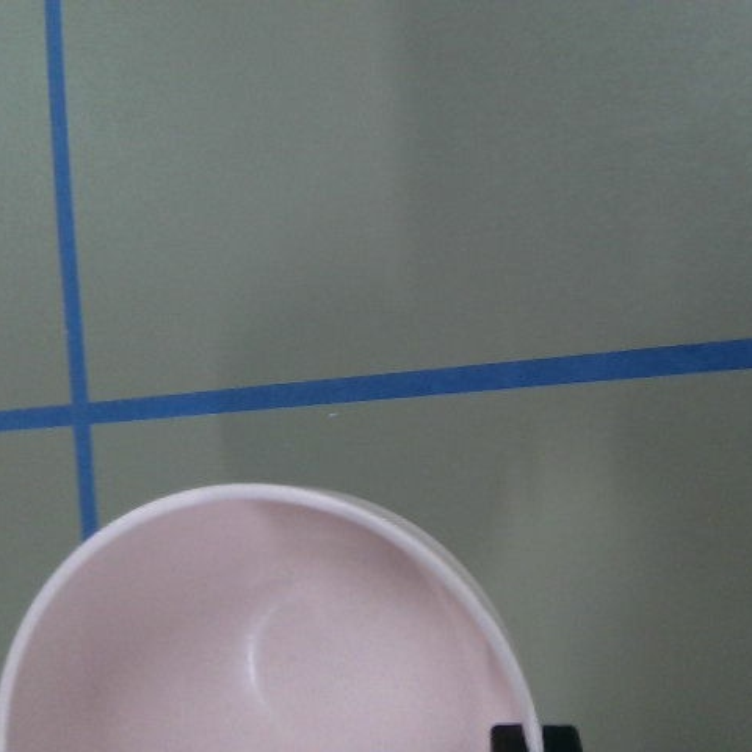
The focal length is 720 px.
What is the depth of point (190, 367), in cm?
31.3
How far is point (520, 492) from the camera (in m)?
0.266
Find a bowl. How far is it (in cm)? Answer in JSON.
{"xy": [268, 643], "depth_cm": 20.3}
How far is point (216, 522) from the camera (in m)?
0.184
